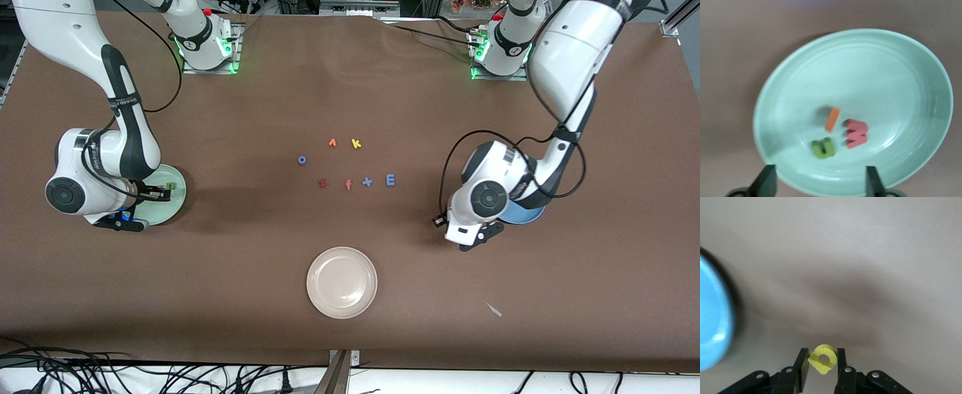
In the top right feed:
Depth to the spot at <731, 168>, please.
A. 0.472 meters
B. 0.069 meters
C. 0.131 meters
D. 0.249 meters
D.
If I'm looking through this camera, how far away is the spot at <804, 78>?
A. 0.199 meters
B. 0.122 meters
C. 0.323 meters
A.
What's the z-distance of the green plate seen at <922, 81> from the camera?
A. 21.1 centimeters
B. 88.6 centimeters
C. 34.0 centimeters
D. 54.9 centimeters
A.
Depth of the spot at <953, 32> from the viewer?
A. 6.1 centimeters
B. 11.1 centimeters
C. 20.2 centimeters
C.
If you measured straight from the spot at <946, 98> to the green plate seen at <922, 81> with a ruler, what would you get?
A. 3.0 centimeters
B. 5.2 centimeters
A.
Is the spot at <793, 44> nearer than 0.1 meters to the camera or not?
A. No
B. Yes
A.
